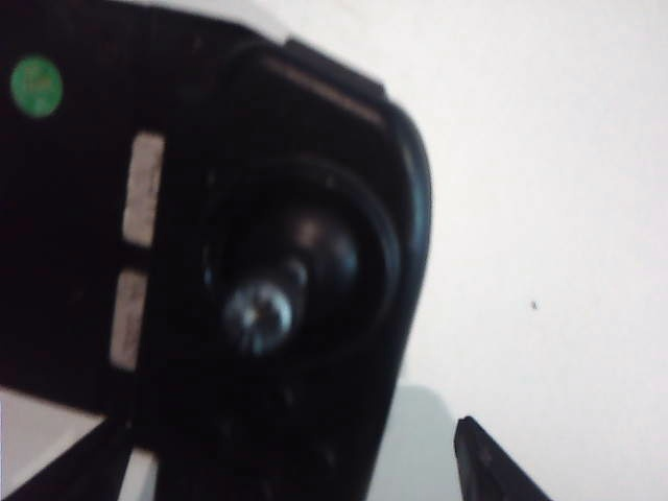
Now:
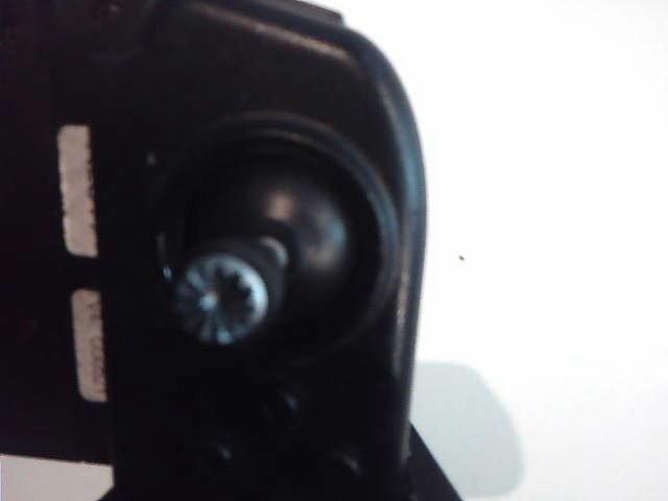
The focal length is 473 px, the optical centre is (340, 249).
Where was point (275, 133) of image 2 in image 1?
moved
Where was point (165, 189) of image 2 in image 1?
moved
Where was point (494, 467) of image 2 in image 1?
out of view
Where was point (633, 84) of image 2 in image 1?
out of view
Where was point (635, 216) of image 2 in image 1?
out of view
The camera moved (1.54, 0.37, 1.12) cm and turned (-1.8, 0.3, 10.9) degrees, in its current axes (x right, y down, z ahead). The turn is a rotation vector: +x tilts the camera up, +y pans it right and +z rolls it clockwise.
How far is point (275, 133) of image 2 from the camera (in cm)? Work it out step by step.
In image 1: it moved, so can't triangulate
Estimated depth ≈ 6.5 cm
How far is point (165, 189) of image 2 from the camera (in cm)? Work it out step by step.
In image 1: it moved, so can't triangulate
Estimated depth ≈ 6.7 cm
